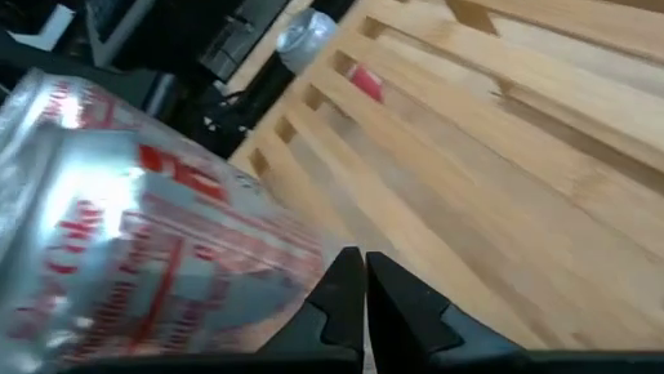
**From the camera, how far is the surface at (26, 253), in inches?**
4.7

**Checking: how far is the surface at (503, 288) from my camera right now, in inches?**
5.5

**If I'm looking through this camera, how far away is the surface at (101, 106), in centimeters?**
16.9

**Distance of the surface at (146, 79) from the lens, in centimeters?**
56.0

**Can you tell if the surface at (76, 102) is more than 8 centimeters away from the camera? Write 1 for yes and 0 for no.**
1

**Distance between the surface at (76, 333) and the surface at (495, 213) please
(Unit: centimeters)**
14.8

